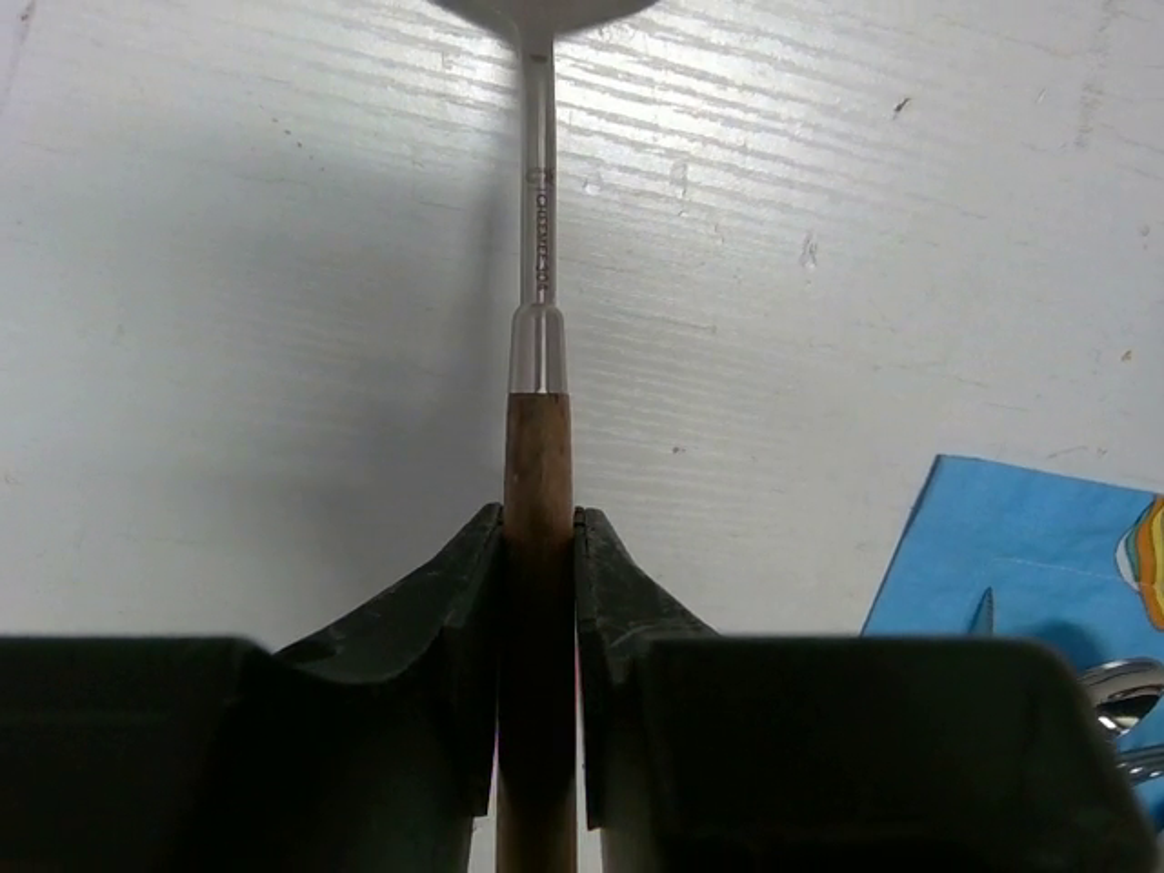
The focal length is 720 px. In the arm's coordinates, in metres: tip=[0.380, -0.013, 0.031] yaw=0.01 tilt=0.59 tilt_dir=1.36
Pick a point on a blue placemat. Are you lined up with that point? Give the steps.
Blue placemat: pixel (1068, 550)
Going straight down, the gripper lands at: (542, 523)
Offset right in the picture ≈ 0.141 m
Offset up in the picture ≈ -0.023 m
Picture right, in the arm's axes = (cos(yaw), sin(yaw)) = (cos(0.01), sin(0.01)) = (1.000, 0.010)
Picture up, in the arm's axes = (-sin(yaw), cos(yaw)) = (-0.010, 1.000)
Move = offset right × picture right + offset up × picture up = 0.141 × (1.000, 0.010) + (-0.023) × (-0.010, 1.000) = (0.141, -0.022) m
Target = tip + move = (0.380, -0.013) + (0.141, -0.022) = (0.521, -0.035) m
Length of the move = √(0.141² + (-0.022)²) = 0.143 m
Lined up (within 0.02 m)? 0.143 ≥ 0.02, so no
